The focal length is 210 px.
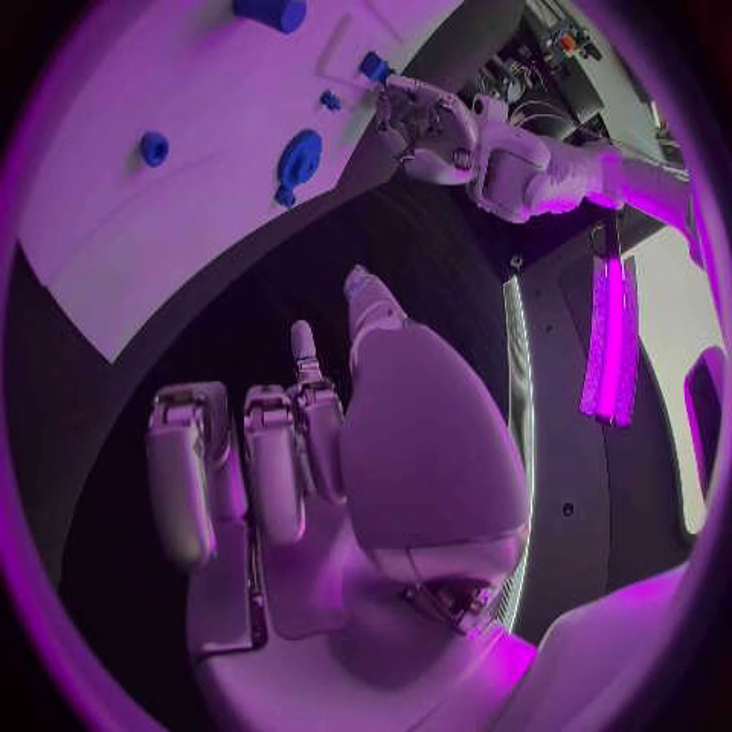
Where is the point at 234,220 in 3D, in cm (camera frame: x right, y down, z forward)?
(-13.5, -12.5, 17.4)

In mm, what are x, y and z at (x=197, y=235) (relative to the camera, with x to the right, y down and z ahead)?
(-150, -96, 139)

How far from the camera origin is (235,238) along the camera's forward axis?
0.197m

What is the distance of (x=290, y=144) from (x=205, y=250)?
0.408 feet

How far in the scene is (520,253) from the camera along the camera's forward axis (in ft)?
5.795

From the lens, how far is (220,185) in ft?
0.407

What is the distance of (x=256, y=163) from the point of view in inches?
5.62

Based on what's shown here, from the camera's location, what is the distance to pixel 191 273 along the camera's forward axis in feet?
0.533

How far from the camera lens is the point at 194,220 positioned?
0.407 feet

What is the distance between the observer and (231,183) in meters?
0.134

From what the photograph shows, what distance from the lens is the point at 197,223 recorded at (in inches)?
5.10

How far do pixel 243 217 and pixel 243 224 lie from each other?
1.0 cm

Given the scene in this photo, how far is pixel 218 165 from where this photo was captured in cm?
10.8

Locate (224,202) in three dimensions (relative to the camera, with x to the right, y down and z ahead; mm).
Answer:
(-127, -123, 144)
